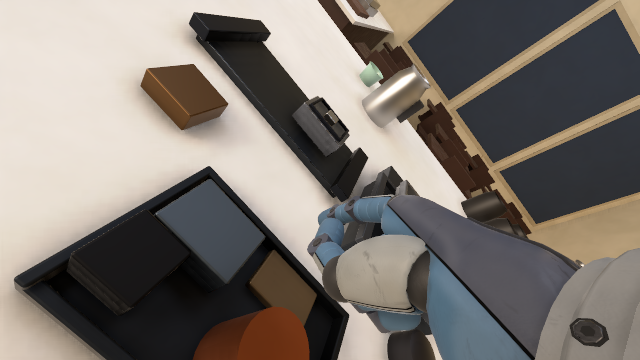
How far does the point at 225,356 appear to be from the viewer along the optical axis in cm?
14.1

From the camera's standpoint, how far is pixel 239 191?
27.3 cm

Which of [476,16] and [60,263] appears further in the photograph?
[476,16]

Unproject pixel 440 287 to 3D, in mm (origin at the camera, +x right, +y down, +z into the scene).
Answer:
(31, 27, 62)

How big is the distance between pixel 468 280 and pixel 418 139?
1.084 metres

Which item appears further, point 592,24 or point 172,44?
point 592,24

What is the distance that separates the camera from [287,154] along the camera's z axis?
36.6 cm

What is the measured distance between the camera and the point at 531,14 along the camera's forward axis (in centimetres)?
330.5

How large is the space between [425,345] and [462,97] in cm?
465.2

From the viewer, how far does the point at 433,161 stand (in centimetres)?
104.6

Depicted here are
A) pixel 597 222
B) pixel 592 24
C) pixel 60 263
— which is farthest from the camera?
pixel 597 222

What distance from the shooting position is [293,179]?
1.141ft

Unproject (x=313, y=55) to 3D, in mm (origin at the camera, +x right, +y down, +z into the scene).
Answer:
(-17, -333, 649)

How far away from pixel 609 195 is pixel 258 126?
6000mm

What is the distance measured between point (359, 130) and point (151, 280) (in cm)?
54.6

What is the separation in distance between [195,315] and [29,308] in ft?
0.292

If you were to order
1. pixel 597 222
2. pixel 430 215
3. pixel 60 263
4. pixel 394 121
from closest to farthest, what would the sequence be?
1. pixel 430 215
2. pixel 60 263
3. pixel 394 121
4. pixel 597 222

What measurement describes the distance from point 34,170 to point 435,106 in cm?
469.6

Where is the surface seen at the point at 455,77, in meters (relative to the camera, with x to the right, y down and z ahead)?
(2.201, -1.665, 3.941)

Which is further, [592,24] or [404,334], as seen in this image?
[592,24]

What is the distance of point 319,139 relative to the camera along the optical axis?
39.5 cm

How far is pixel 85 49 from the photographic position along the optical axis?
229 mm

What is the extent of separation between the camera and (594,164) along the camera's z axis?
12.548ft
